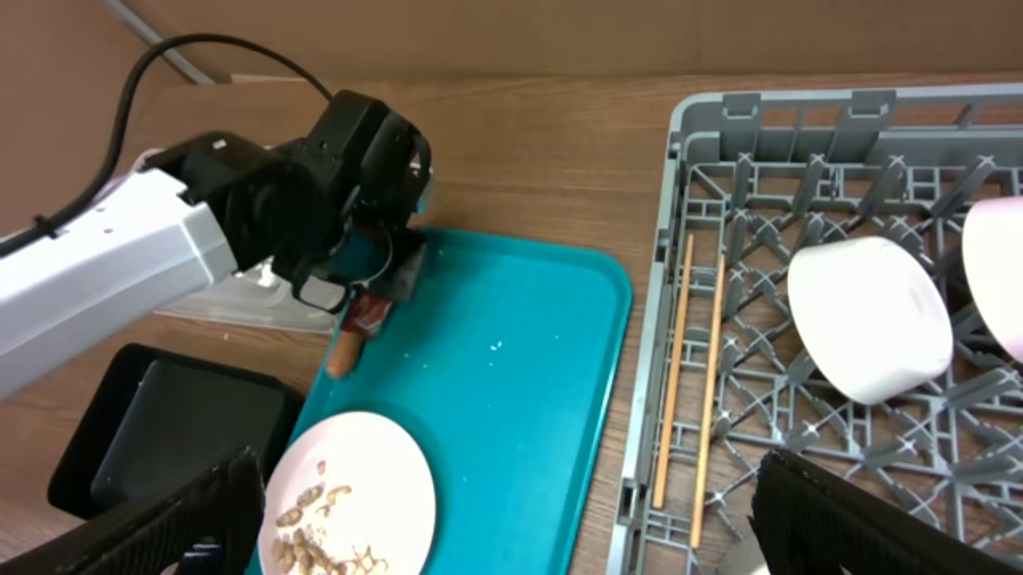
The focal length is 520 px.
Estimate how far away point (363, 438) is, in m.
0.507
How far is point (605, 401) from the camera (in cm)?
45.3
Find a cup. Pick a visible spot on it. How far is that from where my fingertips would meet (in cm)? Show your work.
Where the fingertips would meet: pixel (505, 475), depth ≈ 9.5 cm
Cup: pixel (865, 297), depth ≈ 32.8 cm
Forward = object depth - fingertip depth = 32.8 - 9.5 = 23.3 cm
Right of the fingertips ≈ 22.9 cm
Down from the fingertips ≈ -2.7 cm
Distance = √(forward² + right² + down²) = √(23.3² + 22.9² + (-2.7)²) = 32.8 cm
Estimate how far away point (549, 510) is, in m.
0.441
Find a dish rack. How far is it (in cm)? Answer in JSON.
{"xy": [897, 162], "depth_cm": 39.5}
